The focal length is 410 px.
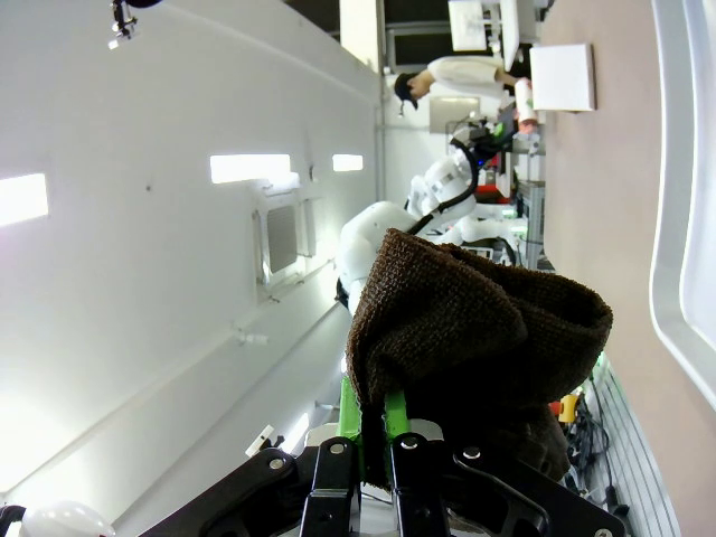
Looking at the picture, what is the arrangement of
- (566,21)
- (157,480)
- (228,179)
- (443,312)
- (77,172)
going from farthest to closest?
(228,179) → (157,480) → (77,172) → (566,21) → (443,312)

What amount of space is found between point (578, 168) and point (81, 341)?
2048 millimetres

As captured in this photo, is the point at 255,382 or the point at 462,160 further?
the point at 255,382

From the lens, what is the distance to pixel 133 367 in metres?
1.934

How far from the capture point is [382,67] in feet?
18.050

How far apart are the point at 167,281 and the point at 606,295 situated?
2235 mm

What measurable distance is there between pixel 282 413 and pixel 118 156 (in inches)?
95.56

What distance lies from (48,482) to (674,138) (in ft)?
7.514

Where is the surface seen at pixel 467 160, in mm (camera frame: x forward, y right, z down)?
(1085, 307, -325)

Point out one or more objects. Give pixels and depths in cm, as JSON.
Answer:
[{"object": "brown cloth", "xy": [470, 323], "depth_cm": 11.6}]

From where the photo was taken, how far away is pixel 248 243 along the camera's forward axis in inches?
116.77

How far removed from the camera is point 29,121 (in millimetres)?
1281

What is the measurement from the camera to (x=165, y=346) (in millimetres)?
2170

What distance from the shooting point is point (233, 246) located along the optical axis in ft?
9.130

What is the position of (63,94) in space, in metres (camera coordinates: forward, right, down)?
(1.418, -1.380, -0.854)

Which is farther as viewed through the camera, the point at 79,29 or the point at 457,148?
the point at 79,29

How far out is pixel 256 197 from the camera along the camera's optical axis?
3.027 meters

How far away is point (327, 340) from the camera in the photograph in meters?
4.222
